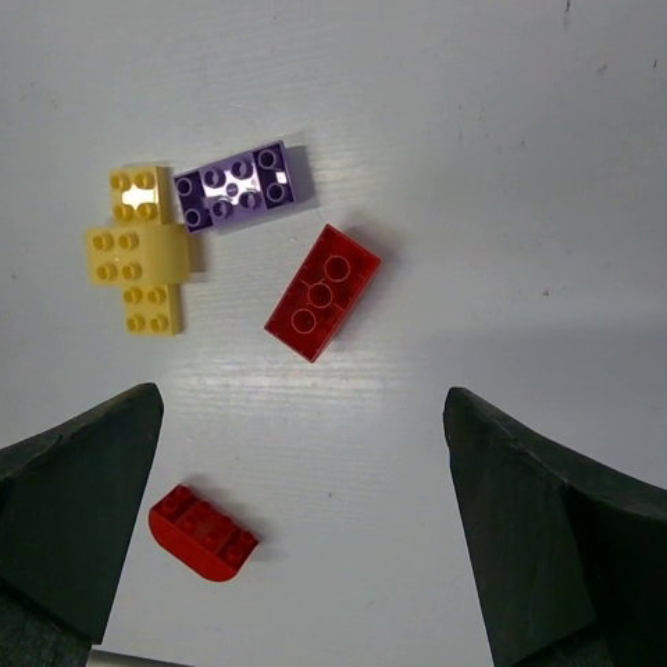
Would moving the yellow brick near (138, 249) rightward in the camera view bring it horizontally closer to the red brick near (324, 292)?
yes

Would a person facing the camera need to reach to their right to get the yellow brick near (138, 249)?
yes

